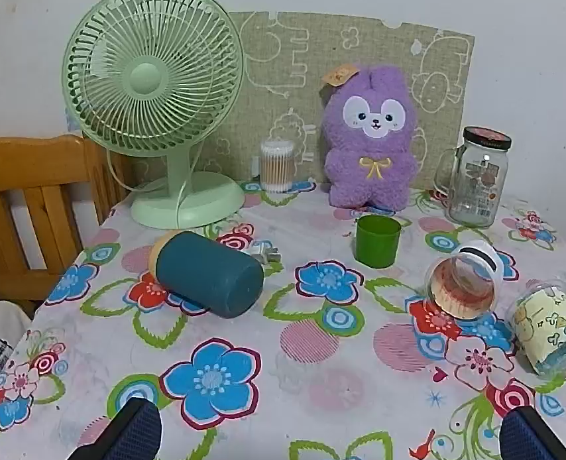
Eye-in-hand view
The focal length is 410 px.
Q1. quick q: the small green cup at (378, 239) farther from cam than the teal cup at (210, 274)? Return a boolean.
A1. True

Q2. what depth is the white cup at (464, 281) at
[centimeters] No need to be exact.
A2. About 38 centimeters

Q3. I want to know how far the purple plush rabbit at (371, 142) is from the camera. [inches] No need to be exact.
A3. About 22 inches

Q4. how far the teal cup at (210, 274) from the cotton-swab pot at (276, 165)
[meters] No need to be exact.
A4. About 0.30 meters

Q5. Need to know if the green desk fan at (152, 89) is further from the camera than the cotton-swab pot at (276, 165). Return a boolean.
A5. False

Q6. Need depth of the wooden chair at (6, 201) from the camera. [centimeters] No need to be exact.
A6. About 71 centimeters

